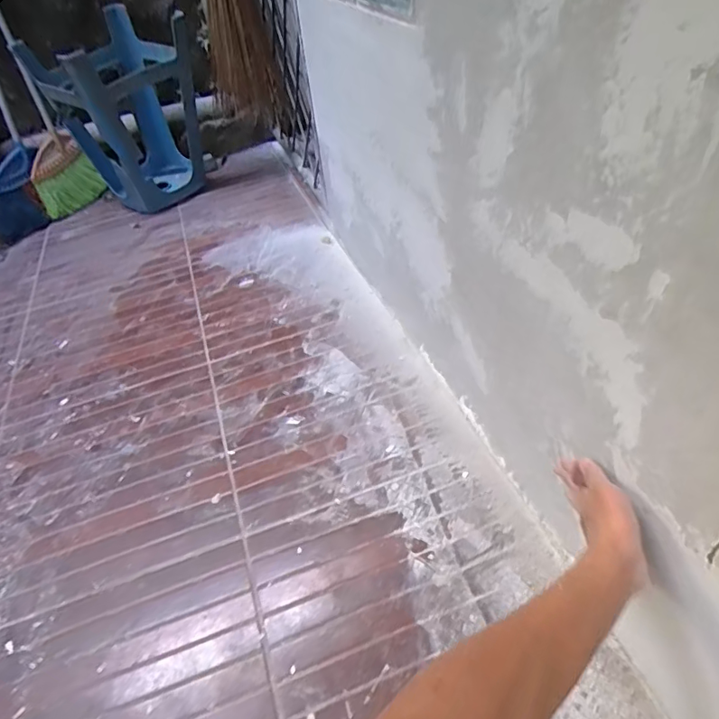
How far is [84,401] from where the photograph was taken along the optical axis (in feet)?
3.199

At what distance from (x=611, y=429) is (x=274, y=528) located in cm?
47.8

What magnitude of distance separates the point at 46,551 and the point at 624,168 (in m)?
0.872

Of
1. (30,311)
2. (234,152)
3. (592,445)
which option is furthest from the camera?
(234,152)

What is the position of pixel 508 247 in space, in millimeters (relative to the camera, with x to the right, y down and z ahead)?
(164, -123, 572)

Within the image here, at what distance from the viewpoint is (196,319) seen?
44.00 inches

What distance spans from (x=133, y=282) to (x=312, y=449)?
0.690 metres

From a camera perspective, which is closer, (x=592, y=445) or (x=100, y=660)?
(x=592, y=445)

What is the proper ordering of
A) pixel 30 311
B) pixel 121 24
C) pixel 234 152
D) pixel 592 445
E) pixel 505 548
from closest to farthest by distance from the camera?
pixel 592 445, pixel 505 548, pixel 30 311, pixel 121 24, pixel 234 152

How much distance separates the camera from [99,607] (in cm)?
70.0

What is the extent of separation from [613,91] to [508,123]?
0.139 metres

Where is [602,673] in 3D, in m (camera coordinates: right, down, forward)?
(0.268, 0.348, 0.583)

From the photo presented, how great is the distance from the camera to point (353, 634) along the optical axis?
0.643 meters

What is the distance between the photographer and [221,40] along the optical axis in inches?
49.76

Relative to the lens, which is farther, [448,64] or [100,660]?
[100,660]

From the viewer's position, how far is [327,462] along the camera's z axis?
82.1 centimetres

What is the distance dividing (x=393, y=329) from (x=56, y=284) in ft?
2.794

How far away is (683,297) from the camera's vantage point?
0.372m

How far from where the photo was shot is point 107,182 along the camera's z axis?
1523 millimetres

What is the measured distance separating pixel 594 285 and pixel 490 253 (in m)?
0.175

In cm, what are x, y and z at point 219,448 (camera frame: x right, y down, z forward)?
(-23.5, 15.0, 87.2)

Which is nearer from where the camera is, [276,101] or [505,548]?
[505,548]

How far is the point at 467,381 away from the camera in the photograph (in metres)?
0.812
